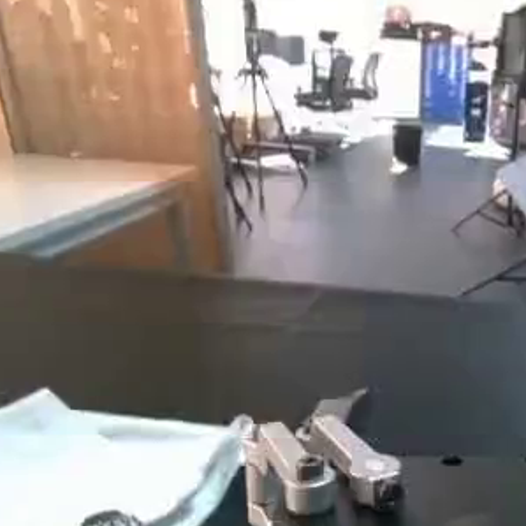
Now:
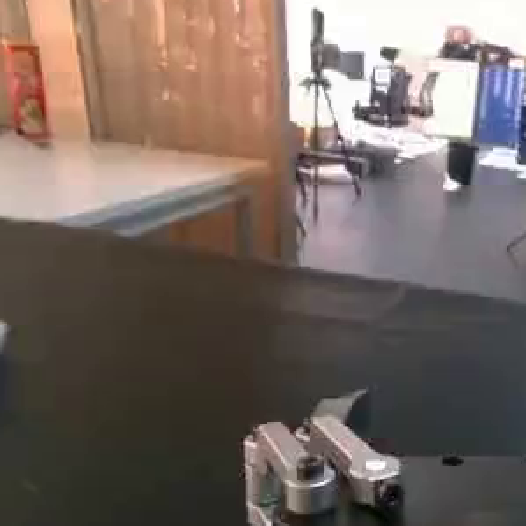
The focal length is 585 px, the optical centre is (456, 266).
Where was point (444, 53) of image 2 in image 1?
[385, 33]
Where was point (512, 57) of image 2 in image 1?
[454, 34]
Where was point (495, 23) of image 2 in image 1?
[434, 0]
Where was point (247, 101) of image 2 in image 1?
[171, 104]
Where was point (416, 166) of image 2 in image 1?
[362, 150]
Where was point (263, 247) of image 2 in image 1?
[200, 251]
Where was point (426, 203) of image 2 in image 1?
[374, 188]
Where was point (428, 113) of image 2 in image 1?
[372, 95]
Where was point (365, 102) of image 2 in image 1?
[306, 88]
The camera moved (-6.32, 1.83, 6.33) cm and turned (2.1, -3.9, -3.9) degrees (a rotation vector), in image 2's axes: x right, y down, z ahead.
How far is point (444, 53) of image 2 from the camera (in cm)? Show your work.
Same point in image 1: (385, 33)
Lens distortion: small
Corrected for the turn = (385, 33) rotated by (-2.1, 3.9, 3.9) degrees = (441, 56)
Shift in x = 441 - 444 = -3 px, too small to triangulate
Estimated depth: about 686.6 cm
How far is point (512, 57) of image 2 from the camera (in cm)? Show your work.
Same point in image 1: (454, 34)
Lens distortion: small
Corrected for the turn = (454, 34) rotated by (-2.1, 3.9, 3.9) degrees = (509, 60)
Shift in x = 509 - 512 = -3 px, too small to triangulate
Estimated depth: about 688.0 cm
